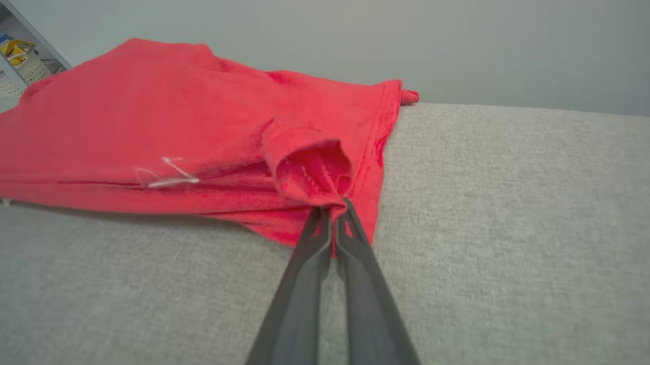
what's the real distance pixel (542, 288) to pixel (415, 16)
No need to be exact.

approx. 31 cm

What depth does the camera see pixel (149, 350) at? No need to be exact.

approx. 11 cm

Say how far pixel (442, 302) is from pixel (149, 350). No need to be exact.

approx. 13 cm

